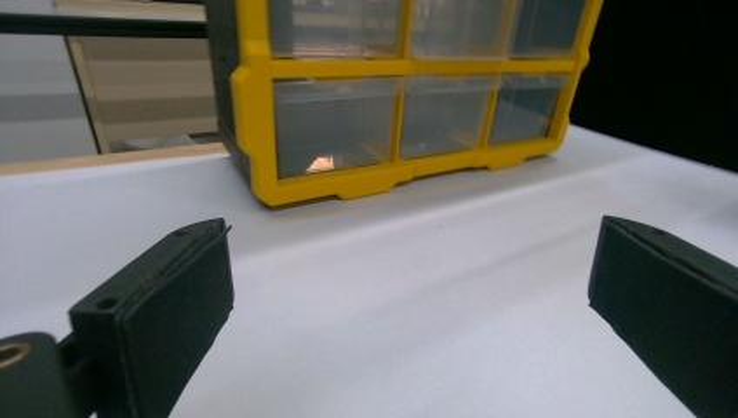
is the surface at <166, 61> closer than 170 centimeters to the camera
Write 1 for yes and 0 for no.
1
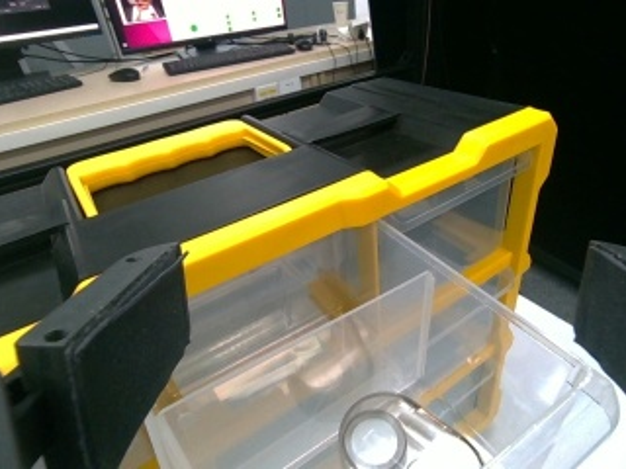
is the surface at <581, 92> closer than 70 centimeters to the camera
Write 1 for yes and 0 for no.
0
